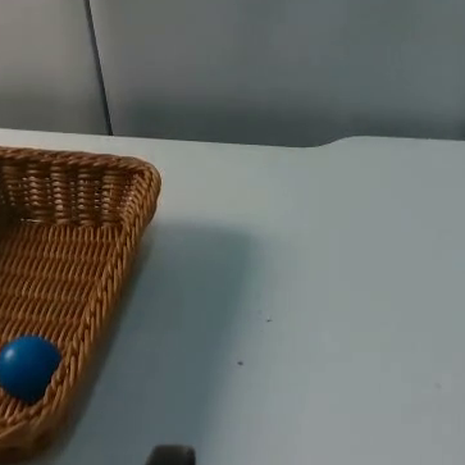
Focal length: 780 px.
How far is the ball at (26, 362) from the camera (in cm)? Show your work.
Real span ≈ 4.3 cm
Endpoints: (10, 396), (40, 335)
Apparent span = √((40 − 10)² + (396 − 335)²) = 68 px
Depth = focal length × real span / apparent span = 780 × 4.3 / 68 = 49.3 cm
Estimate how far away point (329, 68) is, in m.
0.775
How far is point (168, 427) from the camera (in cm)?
49.4
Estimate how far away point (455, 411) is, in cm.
49.5
